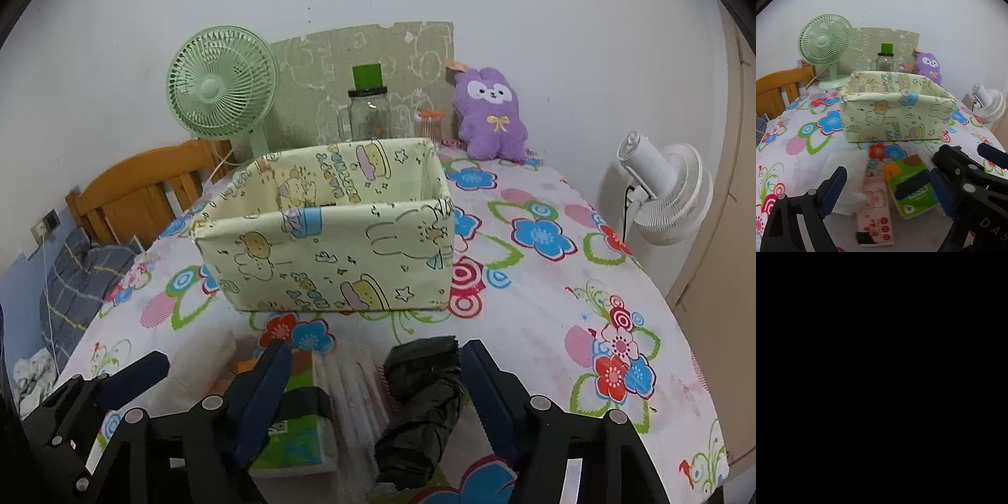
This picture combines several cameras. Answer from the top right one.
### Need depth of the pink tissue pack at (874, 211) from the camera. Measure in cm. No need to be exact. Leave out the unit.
11

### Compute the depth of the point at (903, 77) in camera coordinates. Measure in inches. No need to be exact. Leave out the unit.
11

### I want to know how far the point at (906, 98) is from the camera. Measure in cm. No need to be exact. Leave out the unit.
17

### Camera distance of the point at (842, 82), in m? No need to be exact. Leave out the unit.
0.48

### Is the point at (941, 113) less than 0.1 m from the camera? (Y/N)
N.

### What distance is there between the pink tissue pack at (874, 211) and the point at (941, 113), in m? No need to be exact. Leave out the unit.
0.18

